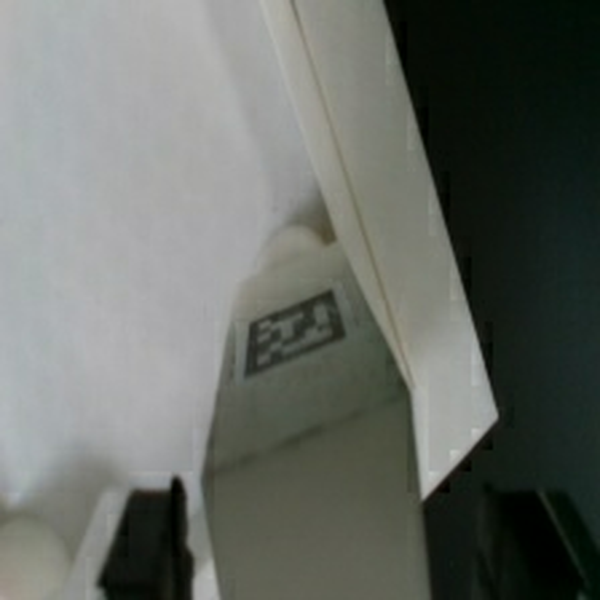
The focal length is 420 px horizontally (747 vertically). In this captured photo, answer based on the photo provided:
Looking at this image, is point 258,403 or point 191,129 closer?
point 258,403

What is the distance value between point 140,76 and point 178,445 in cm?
7.1

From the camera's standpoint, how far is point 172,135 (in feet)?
0.45

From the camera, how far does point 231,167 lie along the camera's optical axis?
139 millimetres

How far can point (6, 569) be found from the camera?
5.31 inches

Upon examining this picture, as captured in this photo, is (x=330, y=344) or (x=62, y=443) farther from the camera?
(x=62, y=443)

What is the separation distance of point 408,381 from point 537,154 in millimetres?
69

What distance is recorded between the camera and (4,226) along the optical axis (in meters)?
0.14

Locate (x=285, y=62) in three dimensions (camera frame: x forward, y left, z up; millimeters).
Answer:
(114, 5, 35)

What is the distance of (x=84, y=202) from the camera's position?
0.450 ft

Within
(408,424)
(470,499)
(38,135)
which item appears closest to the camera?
(408,424)

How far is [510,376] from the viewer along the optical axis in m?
0.16

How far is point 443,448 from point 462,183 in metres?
0.05

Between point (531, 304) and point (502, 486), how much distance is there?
0.137 ft

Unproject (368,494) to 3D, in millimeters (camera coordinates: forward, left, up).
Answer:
(73, -11, -19)

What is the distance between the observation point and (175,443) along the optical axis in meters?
0.15

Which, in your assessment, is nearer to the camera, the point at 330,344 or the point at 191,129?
the point at 330,344

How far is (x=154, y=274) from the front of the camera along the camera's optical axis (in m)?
0.14

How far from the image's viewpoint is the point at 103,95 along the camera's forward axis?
133mm

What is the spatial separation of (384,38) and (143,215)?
0.08 meters

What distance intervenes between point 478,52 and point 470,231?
0.03 meters

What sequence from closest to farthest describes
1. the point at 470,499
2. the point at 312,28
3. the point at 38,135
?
1. the point at 312,28
2. the point at 38,135
3. the point at 470,499

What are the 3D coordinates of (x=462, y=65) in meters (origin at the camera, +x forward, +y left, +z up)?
(0.142, -0.053, 0.043)
